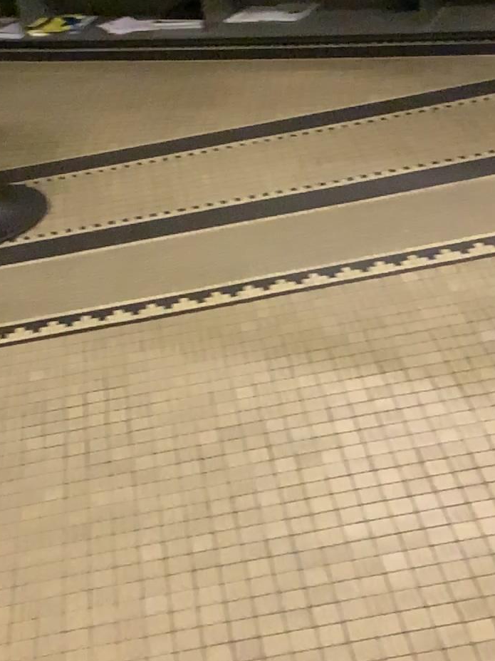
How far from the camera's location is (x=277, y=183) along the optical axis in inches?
128

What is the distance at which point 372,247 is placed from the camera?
2826 millimetres

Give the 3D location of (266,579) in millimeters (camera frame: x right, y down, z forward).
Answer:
(31, 411, 1861)

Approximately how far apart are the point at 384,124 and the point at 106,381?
1.49 m

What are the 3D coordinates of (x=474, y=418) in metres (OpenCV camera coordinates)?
(0.43, 0.17, 2.18)

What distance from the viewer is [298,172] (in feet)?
10.8

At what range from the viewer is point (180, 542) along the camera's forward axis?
197cm

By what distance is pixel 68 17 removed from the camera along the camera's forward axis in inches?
190

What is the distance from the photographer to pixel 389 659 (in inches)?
66.3

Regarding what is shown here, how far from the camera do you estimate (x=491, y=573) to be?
181cm

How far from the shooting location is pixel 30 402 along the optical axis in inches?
94.9

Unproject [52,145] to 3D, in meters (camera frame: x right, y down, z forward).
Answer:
(-0.64, -0.60, 3.71)

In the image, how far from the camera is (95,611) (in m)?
1.84
